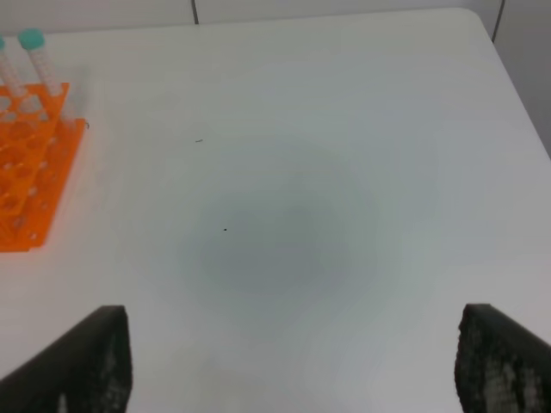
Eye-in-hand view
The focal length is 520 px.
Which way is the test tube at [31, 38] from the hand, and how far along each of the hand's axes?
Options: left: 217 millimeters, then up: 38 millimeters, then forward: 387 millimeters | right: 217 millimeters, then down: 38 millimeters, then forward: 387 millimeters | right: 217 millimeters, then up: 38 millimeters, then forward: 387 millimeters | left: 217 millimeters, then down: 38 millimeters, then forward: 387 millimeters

left: 217 millimeters, then up: 38 millimeters, then forward: 387 millimeters

